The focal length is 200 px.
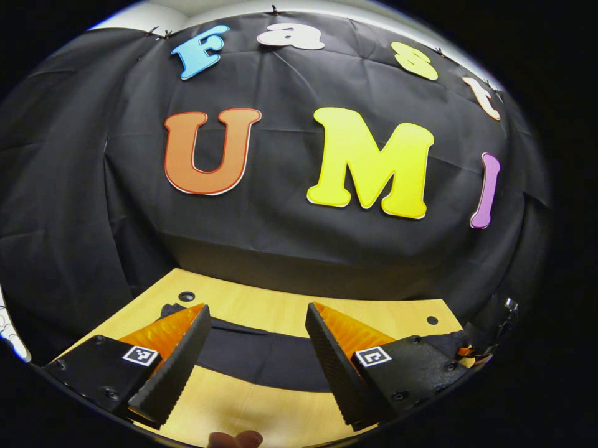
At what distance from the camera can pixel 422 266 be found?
0.58m

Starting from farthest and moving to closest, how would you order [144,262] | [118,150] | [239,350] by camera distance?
[144,262] → [118,150] → [239,350]

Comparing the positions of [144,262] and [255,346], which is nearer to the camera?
[255,346]

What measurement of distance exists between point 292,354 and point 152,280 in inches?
28.42

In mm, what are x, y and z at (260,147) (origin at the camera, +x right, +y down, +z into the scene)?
(-102, -248, 519)

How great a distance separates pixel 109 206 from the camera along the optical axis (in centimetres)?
53.0

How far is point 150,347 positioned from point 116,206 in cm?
82.7

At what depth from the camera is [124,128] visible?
460 millimetres

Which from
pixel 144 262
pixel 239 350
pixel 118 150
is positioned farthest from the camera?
pixel 144 262

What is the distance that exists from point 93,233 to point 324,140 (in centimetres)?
92.8

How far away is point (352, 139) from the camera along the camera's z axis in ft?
1.62

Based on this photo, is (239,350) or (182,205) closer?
(239,350)

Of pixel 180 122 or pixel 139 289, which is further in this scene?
pixel 139 289

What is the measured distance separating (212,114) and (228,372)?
812mm

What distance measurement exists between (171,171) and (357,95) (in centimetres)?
64.9

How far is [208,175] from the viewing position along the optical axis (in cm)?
53.9

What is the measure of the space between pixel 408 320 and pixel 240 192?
74.3cm

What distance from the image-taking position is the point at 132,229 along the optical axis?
1.981 feet

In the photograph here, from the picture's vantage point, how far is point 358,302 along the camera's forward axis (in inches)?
26.02

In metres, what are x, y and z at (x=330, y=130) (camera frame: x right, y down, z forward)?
(0.097, -0.288, 0.493)

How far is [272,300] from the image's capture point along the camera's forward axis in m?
0.63

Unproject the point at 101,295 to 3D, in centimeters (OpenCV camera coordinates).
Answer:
(-84.2, 36.2, 48.8)

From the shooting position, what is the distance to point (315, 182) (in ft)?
1.76
